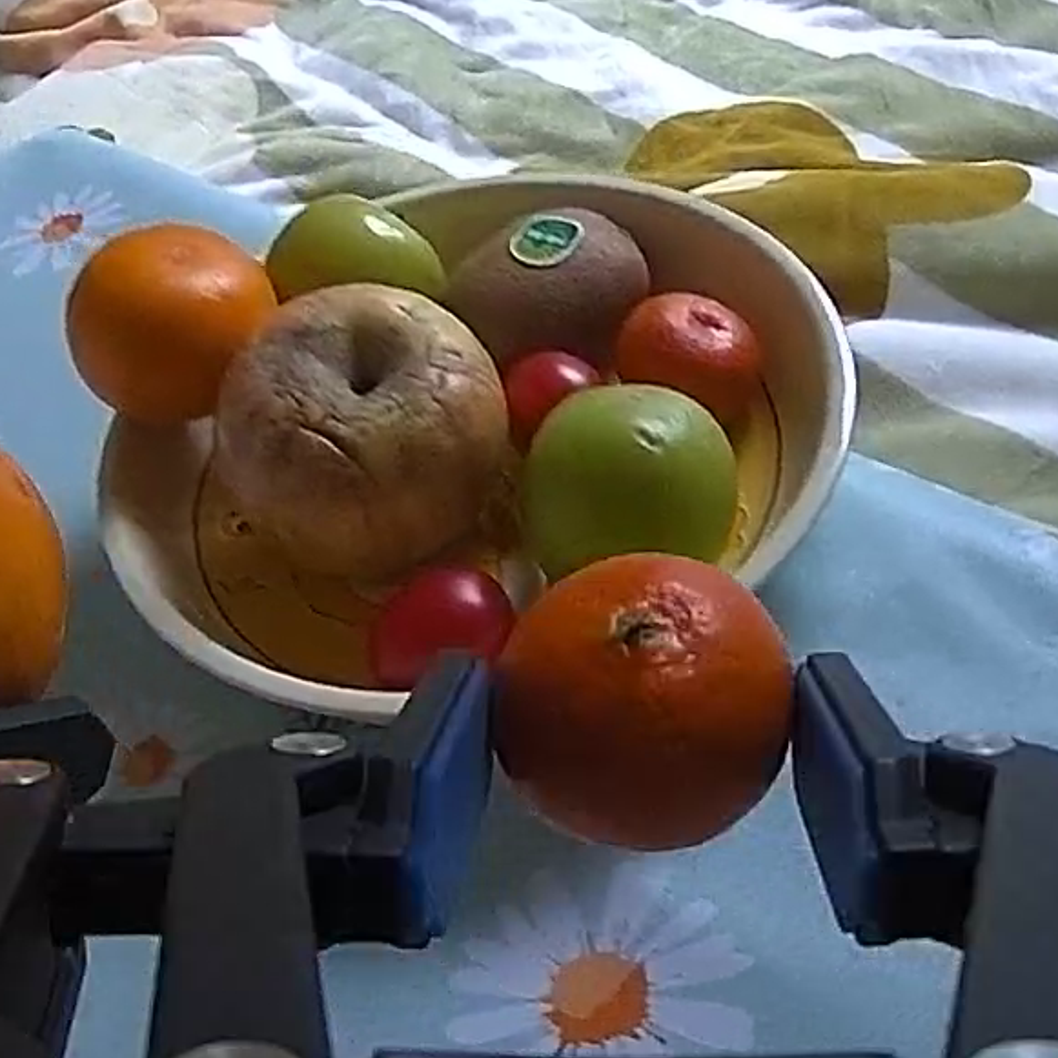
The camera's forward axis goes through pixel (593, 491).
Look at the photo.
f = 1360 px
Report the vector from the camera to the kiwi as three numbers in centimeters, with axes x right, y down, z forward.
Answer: [-2.1, -2.5, 37.9]
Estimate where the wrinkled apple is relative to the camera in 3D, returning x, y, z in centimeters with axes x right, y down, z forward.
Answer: [-6.1, 1.5, 30.8]
